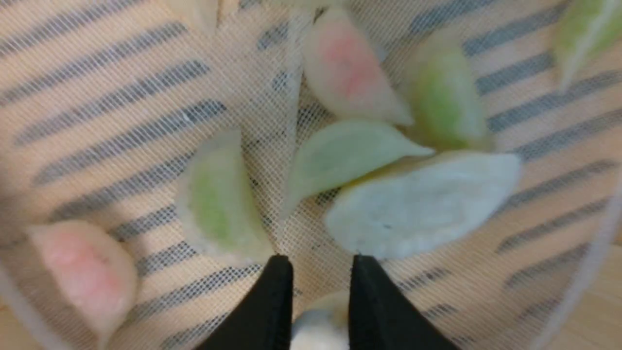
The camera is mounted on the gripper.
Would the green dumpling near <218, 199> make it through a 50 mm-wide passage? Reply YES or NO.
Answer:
YES
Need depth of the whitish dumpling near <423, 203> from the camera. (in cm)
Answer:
approx. 14.3 cm
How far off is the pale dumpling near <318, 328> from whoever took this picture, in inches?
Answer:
approx. 4.8 in
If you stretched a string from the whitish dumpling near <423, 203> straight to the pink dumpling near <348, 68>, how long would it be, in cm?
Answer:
approx. 5.0 cm
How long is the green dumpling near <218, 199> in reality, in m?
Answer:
approx. 0.043 m
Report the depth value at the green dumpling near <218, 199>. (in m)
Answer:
approx. 0.143 m
